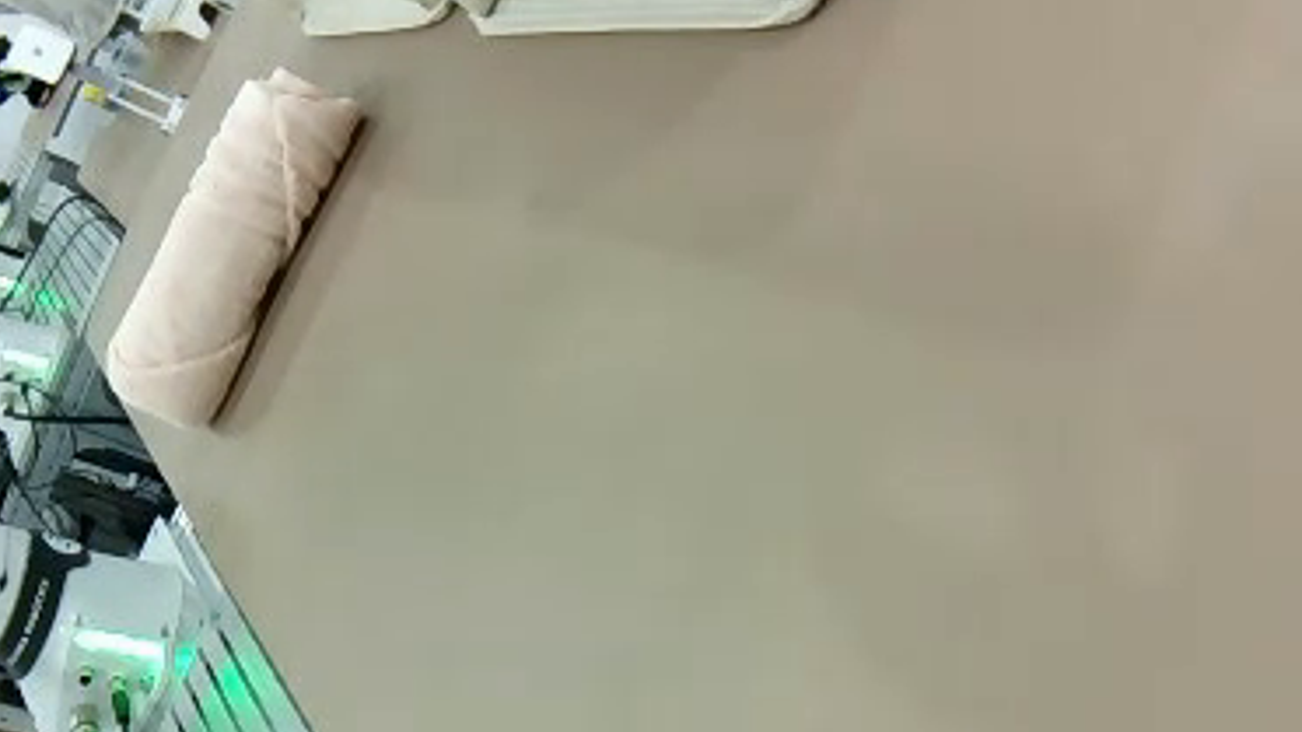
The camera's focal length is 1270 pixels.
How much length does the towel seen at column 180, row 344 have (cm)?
21.3 cm.
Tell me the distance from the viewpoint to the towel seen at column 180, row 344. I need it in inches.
28.0 in.
